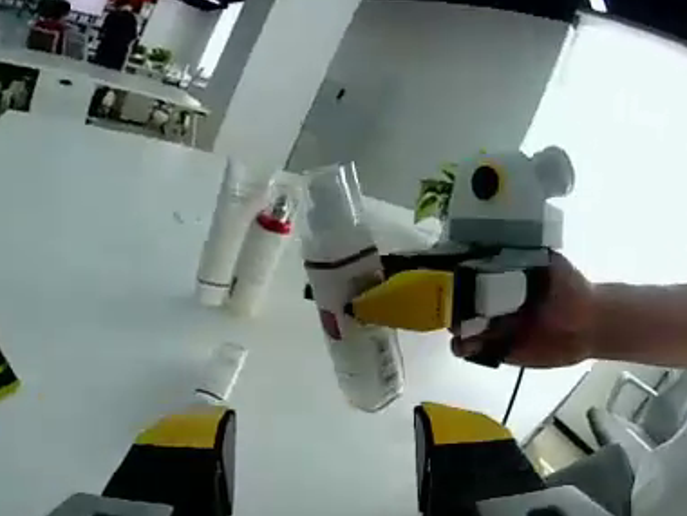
Measured from the camera, the farther of the spot at pixel (225, 143) and the spot at pixel (530, 252) is the spot at pixel (225, 143).
Measured from the camera, the farther of the spot at pixel (158, 393) and the spot at pixel (557, 40) is the spot at pixel (557, 40).
Measured from the camera, the farther of the spot at pixel (275, 471) and the spot at pixel (550, 263) is the spot at pixel (275, 471).
Measured from the camera, the spot at pixel (22, 35) is 251.7 cm away.
The Euclidean distance from the spot at pixel (530, 252) to the spot at pixel (557, 40) measures 315.9 cm.
Measured point to point, the spot at pixel (550, 263) and the spot at pixel (158, 393) are 31.6 cm apart.
